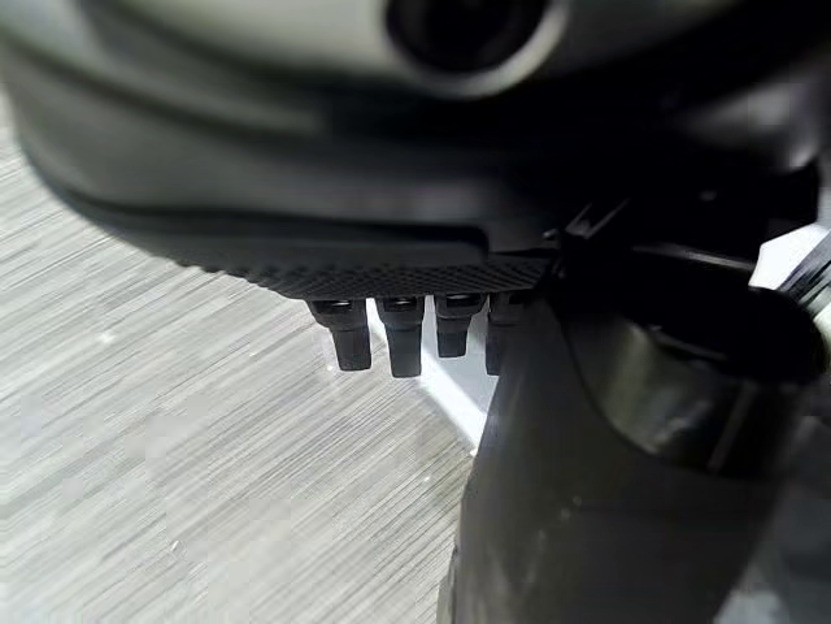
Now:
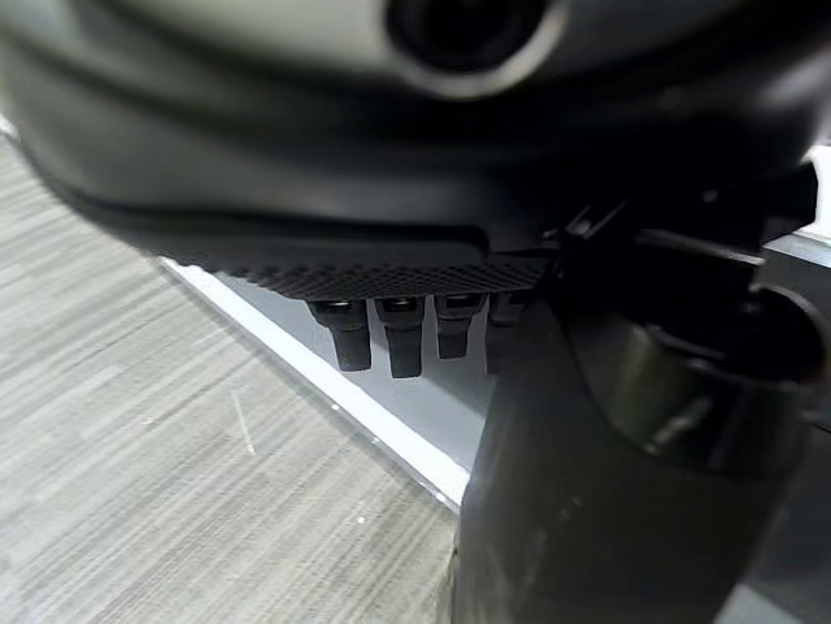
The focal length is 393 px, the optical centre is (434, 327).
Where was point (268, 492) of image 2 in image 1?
[349, 440]
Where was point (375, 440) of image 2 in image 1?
[446, 411]
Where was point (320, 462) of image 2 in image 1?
[394, 422]
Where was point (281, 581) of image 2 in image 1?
[355, 518]
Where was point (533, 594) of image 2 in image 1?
on the gripper
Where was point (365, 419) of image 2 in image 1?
[438, 390]
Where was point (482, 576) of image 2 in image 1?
on the gripper
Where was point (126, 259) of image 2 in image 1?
hidden
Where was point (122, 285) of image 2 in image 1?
hidden
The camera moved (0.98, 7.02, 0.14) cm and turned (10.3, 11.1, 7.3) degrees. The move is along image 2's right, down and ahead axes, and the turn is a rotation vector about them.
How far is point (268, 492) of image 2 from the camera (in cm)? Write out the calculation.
Same point in image 1: (349, 440)
Lens distortion: small
Corrected for the turn = (349, 440) rotated by (-10.3, -11.1, -7.3) degrees = (277, 549)
Disparity in y = 549 - 492 = 57 px
Pixels from centre = 549 - 327 = 222 px
Depth = (focal length * move down - pixels from centre * move ahead) / disparity = (393 * 7.02 - 222 * 0.14) / 57 = (2758.86 - 31.08) / 57 = 2727.78 / 57 = 47.9 cm
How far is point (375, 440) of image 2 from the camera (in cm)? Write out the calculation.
Same point in image 1: (446, 411)
Lens distortion: small
Corrected for the turn = (446, 411) rotated by (-10.3, -11.1, -7.3) degrees = (384, 493)
Disparity in y = 493 - 440 = 53 px
Pixels from centre = 493 - 327 = 166 px
Depth = (focal length * move down - pixels from centre * move ahead) / disparity = (393 * 7.02 - 166 * 0.14) / 53 = (2758.86 - 23.24) / 53 = 2735.62 / 53 = 51.6 cm
